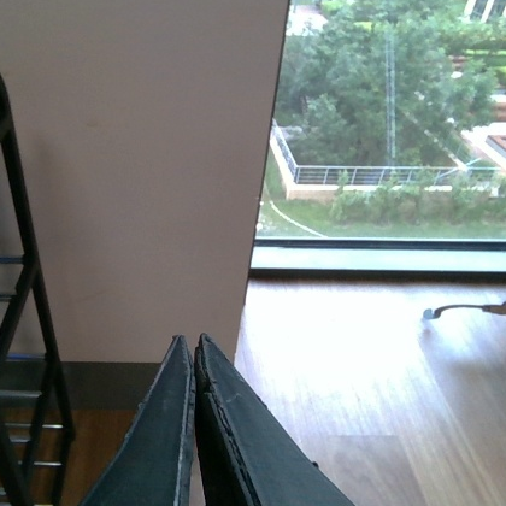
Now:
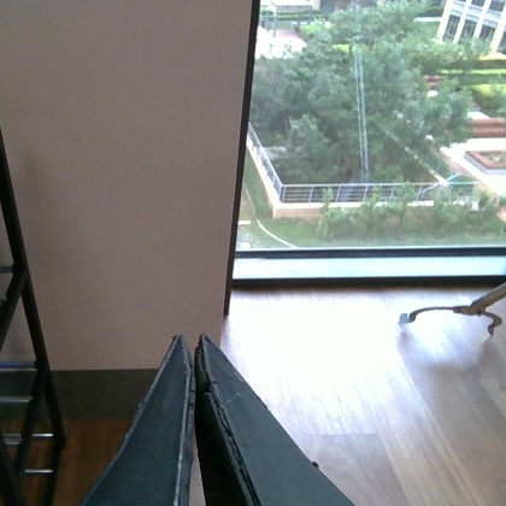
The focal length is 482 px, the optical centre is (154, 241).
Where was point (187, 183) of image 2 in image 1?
[210, 173]
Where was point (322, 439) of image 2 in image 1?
[339, 439]
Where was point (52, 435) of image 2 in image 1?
[61, 426]
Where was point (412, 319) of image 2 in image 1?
[437, 316]
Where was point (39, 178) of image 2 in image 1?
[51, 165]
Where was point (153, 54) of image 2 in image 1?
[178, 32]
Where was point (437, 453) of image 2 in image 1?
[460, 458]
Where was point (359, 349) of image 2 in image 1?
[380, 346]
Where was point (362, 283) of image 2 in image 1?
[383, 276]
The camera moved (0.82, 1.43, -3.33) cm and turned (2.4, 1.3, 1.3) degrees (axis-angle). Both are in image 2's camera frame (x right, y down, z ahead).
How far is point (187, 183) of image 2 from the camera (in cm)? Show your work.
Same point in image 1: (210, 173)
Lens distortion: small
Corrected for the turn = (210, 173) rotated by (-2.4, -1.3, -1.3) degrees = (197, 192)
Parallax in x = 197 - 187 = 10 px
Pixels from centre = 197 - 154 = 43 px
Depth = (focal length * move right - pixels from centre * move ahead) / parallax = (482 * 0.82 - 43 * (-3.33)) / 10 = (395.24 - (-143.19)) / 10 = 538.43 / 10 = 53.8 cm
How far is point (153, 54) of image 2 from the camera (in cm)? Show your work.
Same point in image 1: (178, 32)
Lens distortion: small
Corrected for the turn = (178, 32) rotated by (-2.4, -1.3, -1.3) degrees = (162, 55)
Parallax in x = 162 - 153 = 9 px, too small to triangulate
Depth ≈ 46.3 cm
